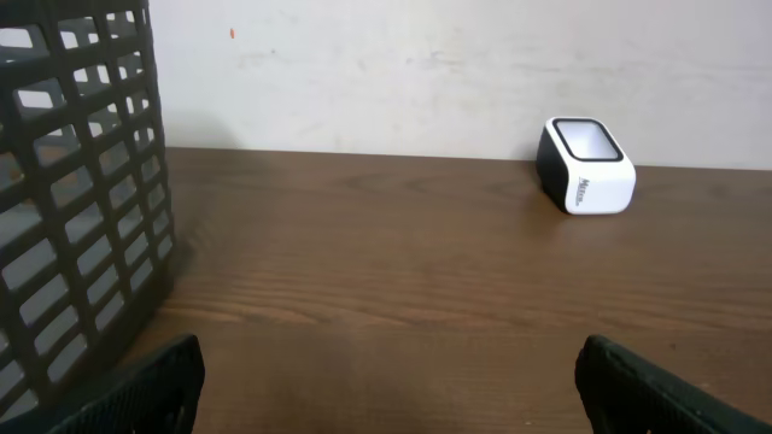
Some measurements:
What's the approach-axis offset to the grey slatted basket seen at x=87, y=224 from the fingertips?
122 mm
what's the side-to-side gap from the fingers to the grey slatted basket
left by 168 mm
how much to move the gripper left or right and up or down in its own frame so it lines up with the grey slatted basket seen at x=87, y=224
left by 168 mm, down by 27 mm
